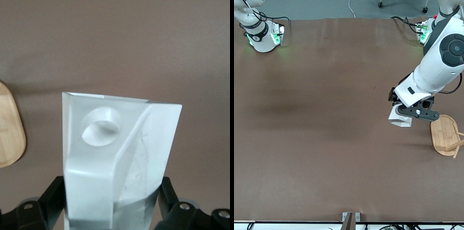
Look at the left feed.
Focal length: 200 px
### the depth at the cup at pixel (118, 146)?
~107 millimeters

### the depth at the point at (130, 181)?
~120 millimeters

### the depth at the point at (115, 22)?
~442 millimeters

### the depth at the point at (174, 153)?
~505 millimeters

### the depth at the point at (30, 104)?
~472 millimeters

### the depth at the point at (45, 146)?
~493 millimeters

